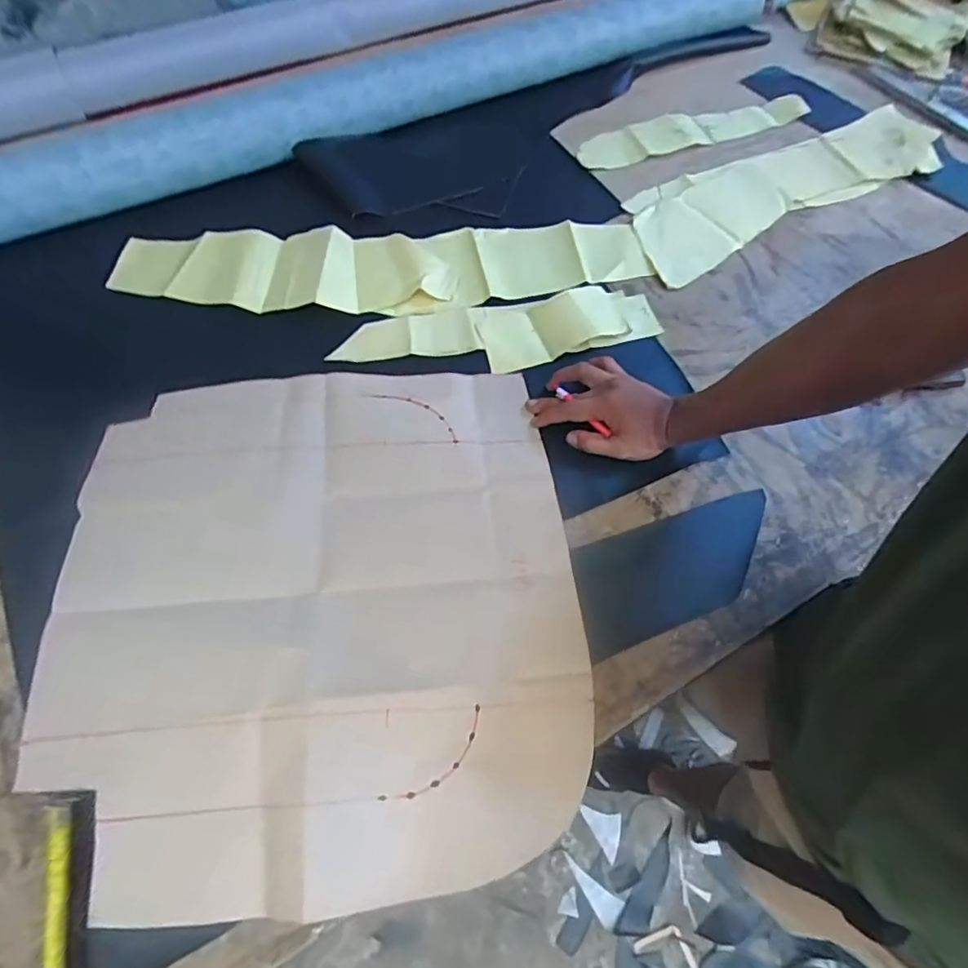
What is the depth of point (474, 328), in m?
0.672
